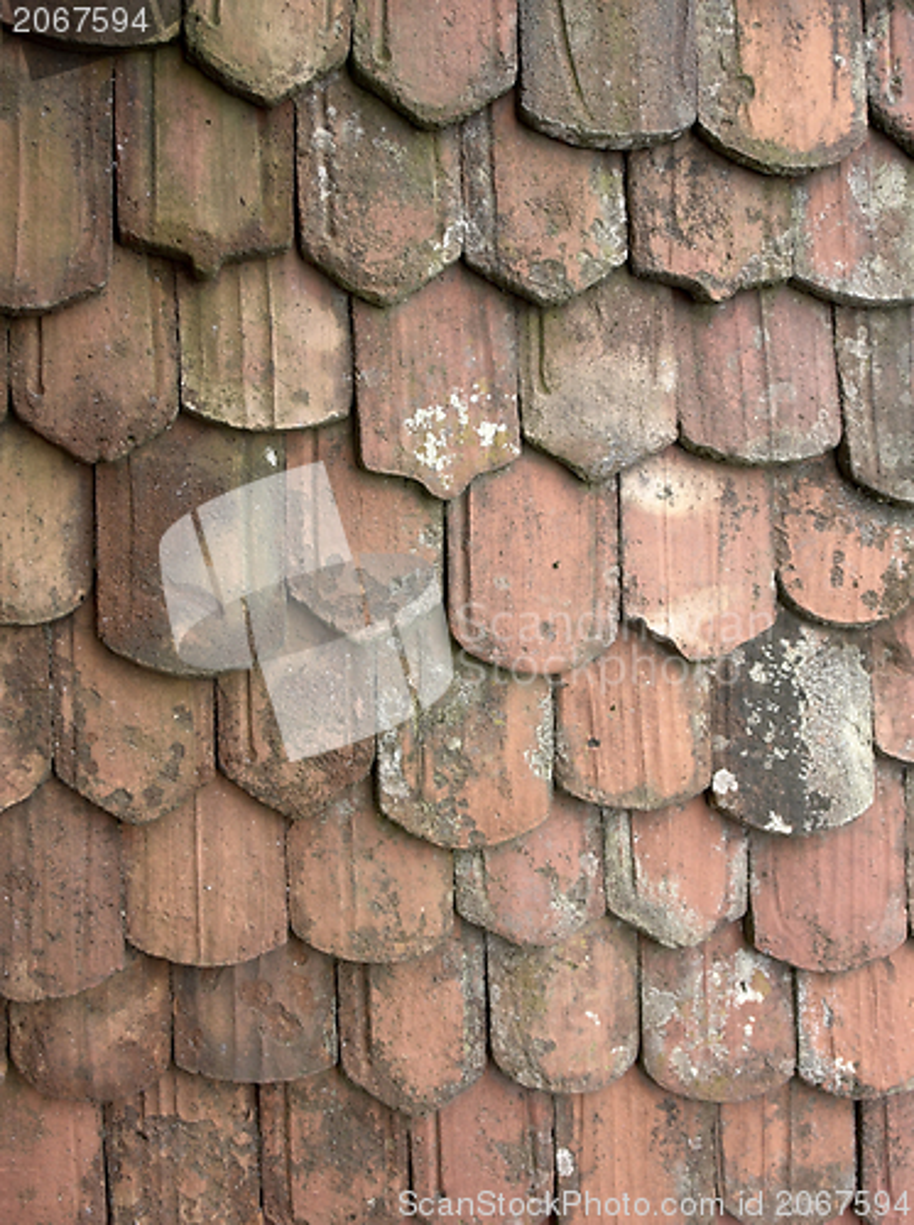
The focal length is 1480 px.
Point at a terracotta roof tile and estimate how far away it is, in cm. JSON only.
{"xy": [439, 383], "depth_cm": 151.9}
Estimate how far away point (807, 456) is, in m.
1.576
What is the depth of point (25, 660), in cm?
151.5
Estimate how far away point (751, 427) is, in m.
1.571
